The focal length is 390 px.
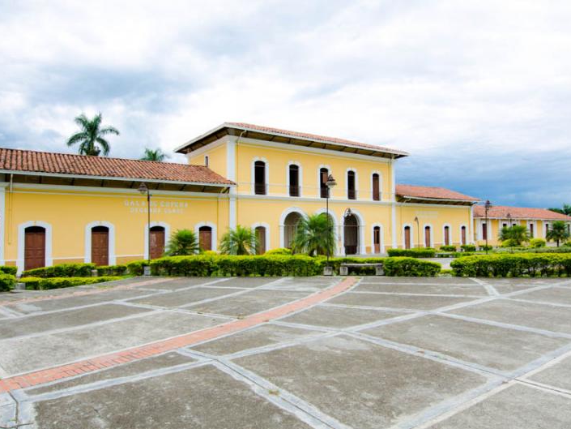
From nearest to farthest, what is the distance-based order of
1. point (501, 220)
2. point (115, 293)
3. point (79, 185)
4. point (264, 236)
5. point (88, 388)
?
point (88, 388), point (115, 293), point (79, 185), point (264, 236), point (501, 220)

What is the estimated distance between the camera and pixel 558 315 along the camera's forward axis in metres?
7.18

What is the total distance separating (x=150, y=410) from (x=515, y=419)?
10.7 feet

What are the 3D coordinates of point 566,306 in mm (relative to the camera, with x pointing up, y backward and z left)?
(-1933, -7969, -5888)

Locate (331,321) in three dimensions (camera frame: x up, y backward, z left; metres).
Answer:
(-1.92, -6.95, -0.83)

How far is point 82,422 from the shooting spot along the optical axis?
3417mm

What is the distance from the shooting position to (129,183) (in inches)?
735

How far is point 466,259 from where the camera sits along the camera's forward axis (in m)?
13.5

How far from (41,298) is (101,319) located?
4161 mm

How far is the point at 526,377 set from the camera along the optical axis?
4.26 metres

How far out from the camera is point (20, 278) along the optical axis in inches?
567

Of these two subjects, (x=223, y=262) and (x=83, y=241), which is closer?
(x=223, y=262)

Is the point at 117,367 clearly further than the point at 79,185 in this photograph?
No

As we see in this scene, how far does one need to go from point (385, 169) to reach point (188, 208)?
15409mm

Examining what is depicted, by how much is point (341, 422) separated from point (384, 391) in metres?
0.82

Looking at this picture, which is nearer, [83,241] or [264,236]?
[83,241]

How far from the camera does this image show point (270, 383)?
4177 millimetres

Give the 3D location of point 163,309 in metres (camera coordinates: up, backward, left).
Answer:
(-2.03, -8.35, 2.61)

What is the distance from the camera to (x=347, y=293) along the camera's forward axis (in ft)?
32.9

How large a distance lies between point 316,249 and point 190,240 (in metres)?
5.59

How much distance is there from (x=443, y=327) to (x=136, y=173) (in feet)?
53.1

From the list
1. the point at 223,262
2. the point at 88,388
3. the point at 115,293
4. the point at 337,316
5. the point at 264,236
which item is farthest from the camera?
the point at 264,236

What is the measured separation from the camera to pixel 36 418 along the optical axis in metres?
3.51
